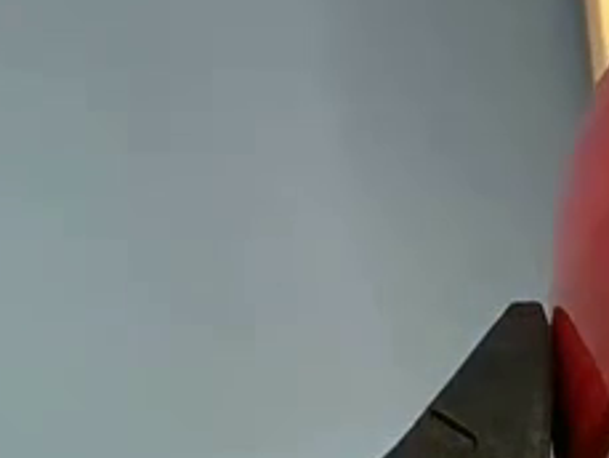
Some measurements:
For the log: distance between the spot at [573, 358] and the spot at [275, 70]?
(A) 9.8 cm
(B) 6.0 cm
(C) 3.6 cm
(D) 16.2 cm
(D)
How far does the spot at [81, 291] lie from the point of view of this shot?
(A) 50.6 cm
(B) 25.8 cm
(B)
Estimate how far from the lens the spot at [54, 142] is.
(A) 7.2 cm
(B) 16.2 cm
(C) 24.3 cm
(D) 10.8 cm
(C)
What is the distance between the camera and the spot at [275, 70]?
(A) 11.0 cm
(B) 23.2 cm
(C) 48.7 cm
(B)
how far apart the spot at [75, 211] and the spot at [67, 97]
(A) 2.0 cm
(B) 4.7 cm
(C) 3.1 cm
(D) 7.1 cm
(C)
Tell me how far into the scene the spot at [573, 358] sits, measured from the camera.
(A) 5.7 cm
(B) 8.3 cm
(B)
